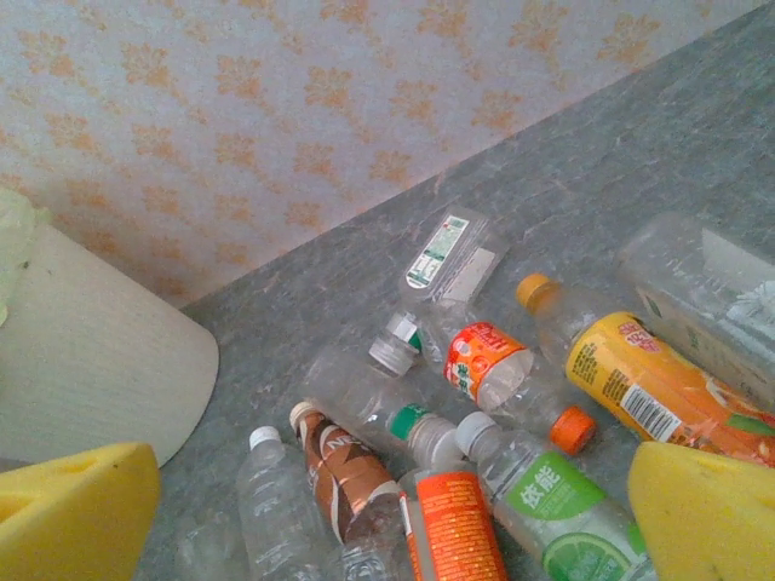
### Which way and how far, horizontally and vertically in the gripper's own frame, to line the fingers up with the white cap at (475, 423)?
Move 2 inches right and 7 inches down.

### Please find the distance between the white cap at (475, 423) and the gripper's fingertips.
I'd put it at 10 inches.

